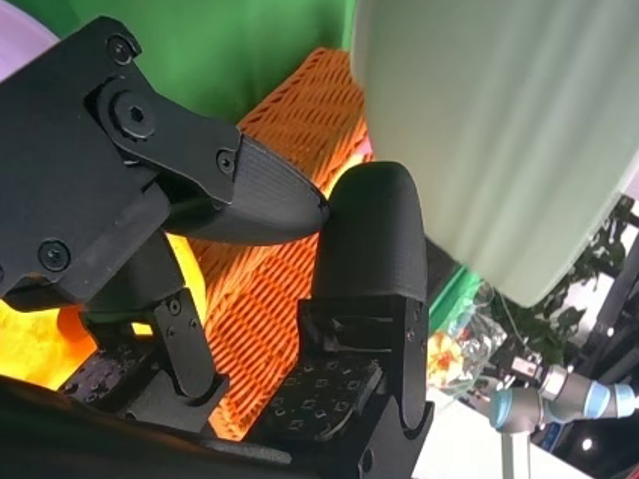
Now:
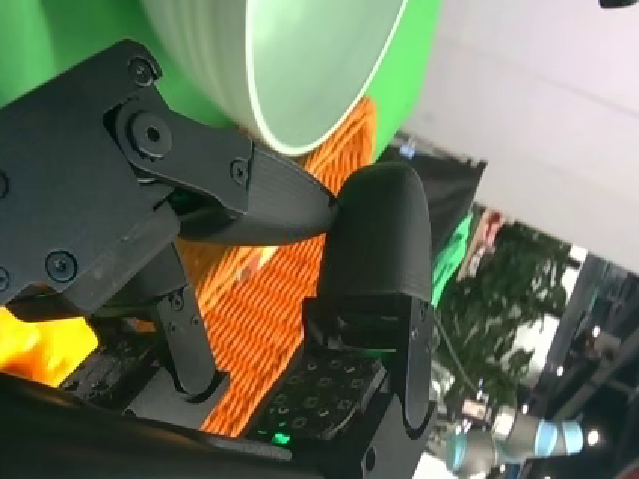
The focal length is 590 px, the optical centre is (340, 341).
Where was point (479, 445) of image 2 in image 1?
[524, 402]
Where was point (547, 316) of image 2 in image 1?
[602, 275]
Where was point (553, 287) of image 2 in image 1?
[611, 245]
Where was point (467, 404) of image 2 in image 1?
[517, 360]
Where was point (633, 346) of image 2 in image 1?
out of view
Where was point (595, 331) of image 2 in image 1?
out of view
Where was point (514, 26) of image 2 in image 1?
out of view
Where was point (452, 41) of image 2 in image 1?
out of view
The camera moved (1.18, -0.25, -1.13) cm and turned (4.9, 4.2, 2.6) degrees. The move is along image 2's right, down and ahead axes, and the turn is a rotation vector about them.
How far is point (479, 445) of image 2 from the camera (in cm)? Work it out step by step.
Match in image 1: (524, 402)
Lens distortion: small
Without the rotation = (524, 402) rotated by (-4.9, -4.2, -2.6) degrees = (483, 444)
Shift in x = 483 − 479 = 4 px, too small to triangulate
Depth by eye ≈ 154.8 cm
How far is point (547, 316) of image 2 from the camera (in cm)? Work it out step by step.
Match in image 1: (602, 275)
Lens distortion: small
Without the rotation = (602, 275) rotated by (-4.9, -4.2, -2.6) degrees = (548, 316)
Shift in x = 548 − 547 = 1 px, too small to triangulate
Depth by eye ≈ 440.3 cm
